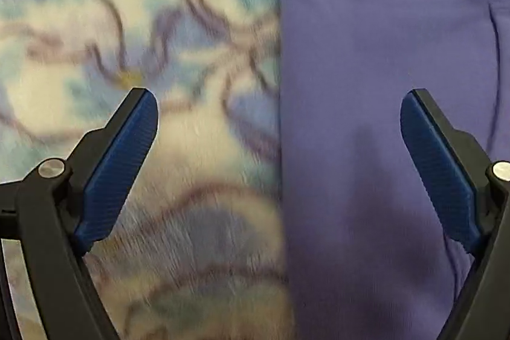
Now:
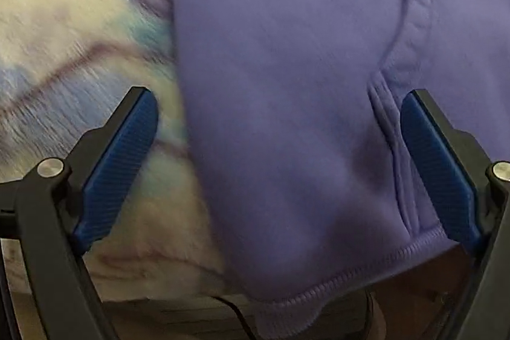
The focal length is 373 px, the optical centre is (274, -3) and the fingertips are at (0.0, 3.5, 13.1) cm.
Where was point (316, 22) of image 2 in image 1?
[407, 170]
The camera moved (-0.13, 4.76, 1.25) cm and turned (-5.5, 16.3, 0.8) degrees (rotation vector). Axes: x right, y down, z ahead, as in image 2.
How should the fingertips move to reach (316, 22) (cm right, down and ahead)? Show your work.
Same point in image 1: (407, 170)
Lens distortion: too large to triangulate
Depth ≈ 13.7 cm
Right of the camera = (x - centre x) * depth / focal length = (316 - 274) * 13.7 / 373 = 1.5 cm
Down from the camera = (y - centre y) * depth / focal length = (22 - (-3)) * 13.7 / 373 = 0.9 cm
Offset = (right, down, depth) - fingertips = (1.5, 0.9, 13.7) - (0.0, 3.5, 13.1) = (1.5, -2.6, 0.6) cm
Would the fingertips close on that exact spot? no
